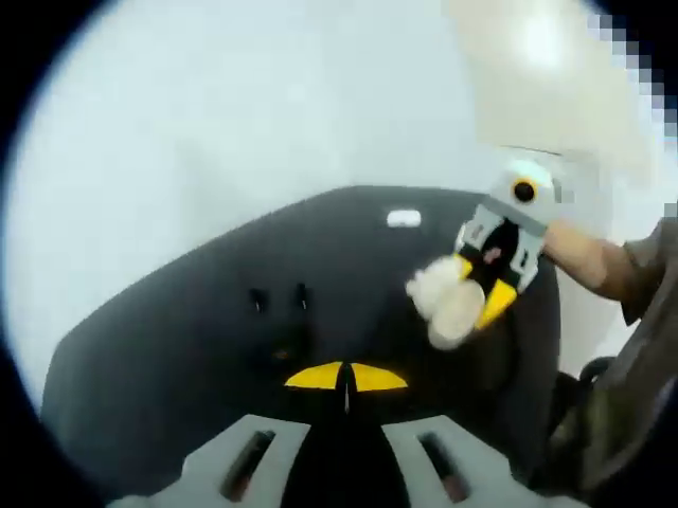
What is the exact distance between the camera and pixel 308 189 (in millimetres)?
758

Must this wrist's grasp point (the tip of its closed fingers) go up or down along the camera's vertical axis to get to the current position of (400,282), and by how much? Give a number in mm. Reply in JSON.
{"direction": "up", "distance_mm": 27}

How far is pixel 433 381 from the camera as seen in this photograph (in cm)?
12.9

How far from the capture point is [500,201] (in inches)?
7.47

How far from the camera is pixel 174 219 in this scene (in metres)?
0.437

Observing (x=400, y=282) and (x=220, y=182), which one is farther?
(x=220, y=182)

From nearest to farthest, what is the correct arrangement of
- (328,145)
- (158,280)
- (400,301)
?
1. (400,301)
2. (158,280)
3. (328,145)

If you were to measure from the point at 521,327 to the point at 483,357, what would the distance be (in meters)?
0.054

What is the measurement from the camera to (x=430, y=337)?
142 millimetres

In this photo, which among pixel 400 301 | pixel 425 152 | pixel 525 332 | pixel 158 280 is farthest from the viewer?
pixel 425 152

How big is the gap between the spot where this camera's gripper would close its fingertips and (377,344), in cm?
5.4

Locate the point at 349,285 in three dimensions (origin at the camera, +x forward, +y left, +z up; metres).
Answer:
(0.251, -0.002, -0.027)

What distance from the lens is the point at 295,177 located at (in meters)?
0.699

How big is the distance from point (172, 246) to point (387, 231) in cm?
52.4

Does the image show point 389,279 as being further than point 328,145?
No

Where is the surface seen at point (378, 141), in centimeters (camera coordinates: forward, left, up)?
(69.3, -10.7, 41.4)

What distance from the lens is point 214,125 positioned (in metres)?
0.442

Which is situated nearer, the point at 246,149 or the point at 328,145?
the point at 246,149

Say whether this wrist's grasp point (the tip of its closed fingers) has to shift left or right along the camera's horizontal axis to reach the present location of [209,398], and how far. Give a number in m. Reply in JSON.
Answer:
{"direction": "left", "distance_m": 0.108}

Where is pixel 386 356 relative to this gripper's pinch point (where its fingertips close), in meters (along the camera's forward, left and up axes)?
(0.033, -0.032, -0.021)

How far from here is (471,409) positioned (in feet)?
0.336

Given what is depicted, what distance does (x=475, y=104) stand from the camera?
43.6 centimetres

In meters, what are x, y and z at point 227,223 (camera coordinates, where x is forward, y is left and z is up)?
(0.564, 0.340, 0.105)

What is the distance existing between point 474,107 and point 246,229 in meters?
0.718

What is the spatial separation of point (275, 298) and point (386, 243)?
0.177 metres

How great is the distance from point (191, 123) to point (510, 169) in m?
0.662

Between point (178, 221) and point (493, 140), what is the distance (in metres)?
0.872
